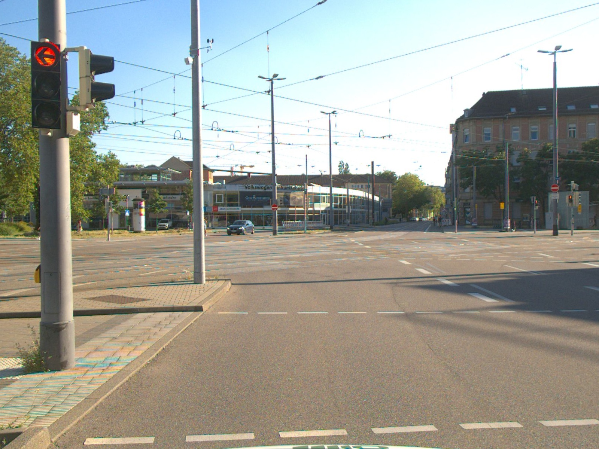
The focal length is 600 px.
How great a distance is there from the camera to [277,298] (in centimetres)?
1218

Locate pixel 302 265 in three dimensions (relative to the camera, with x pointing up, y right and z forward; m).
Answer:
(-1.28, 0.09, 19.93)

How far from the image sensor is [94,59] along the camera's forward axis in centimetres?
618

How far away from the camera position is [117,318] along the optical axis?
376 inches

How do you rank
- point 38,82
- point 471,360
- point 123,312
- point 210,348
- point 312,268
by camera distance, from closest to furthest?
point 38,82 → point 471,360 → point 210,348 → point 123,312 → point 312,268

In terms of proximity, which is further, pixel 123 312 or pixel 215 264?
pixel 215 264

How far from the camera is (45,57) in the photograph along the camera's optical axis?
586cm

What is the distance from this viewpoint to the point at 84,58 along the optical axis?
6151 millimetres

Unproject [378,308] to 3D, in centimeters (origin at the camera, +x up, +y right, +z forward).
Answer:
(-147, 145, 1103)

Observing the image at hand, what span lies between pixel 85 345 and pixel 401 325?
4.53m

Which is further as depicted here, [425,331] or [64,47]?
[425,331]

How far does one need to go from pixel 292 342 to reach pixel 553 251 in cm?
2289

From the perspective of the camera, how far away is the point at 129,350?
7.13m

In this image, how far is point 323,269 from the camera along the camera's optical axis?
61.5 feet

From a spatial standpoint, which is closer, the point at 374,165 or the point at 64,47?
the point at 64,47

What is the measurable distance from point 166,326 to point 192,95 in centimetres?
632

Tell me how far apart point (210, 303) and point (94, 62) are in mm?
5442

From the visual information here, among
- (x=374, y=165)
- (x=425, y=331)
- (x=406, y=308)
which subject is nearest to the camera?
(x=425, y=331)

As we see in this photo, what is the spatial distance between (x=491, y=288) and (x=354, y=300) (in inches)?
169

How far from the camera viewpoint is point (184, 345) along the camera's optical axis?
24.5ft

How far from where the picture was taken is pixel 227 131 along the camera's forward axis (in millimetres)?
27046

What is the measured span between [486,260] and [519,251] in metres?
5.68

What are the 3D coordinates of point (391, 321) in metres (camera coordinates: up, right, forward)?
(-1.47, 1.46, 9.57)
